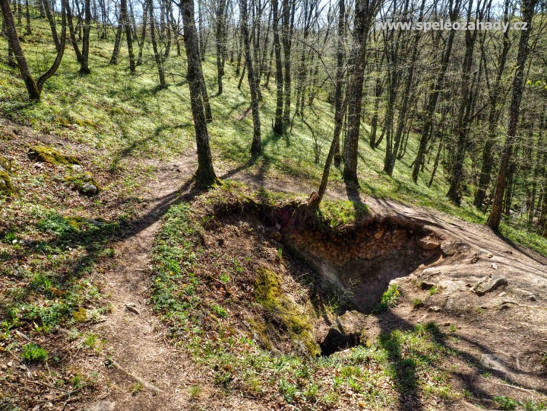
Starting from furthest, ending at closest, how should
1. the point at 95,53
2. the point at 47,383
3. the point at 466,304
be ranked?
1. the point at 95,53
2. the point at 466,304
3. the point at 47,383

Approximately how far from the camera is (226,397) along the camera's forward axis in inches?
199

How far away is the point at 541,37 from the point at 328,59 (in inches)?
541

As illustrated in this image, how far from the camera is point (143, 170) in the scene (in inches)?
469

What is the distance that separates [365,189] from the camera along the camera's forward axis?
15797 millimetres

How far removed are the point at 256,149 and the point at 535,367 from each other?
47.9ft

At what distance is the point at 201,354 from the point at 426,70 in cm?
2048

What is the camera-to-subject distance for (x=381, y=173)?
2002cm

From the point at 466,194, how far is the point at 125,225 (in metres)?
30.5

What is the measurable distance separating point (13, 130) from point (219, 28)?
18128 millimetres

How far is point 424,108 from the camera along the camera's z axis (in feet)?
101

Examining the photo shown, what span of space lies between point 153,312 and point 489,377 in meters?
7.64

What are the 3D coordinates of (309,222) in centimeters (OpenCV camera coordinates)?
(158, 75, 1271)

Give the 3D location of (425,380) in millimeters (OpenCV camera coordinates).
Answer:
(3465, 3986, 6637)

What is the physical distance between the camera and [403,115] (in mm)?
19328

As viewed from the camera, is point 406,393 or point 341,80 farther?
point 341,80

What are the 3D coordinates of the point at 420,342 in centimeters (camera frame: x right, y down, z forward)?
(404, 375, 798)

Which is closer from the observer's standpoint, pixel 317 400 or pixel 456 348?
pixel 317 400

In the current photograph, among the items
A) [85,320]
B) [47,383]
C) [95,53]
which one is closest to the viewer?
[47,383]

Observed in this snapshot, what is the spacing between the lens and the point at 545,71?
1595 cm

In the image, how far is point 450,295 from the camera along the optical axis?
9422mm

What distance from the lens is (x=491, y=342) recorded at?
7438mm

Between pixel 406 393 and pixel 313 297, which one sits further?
pixel 313 297
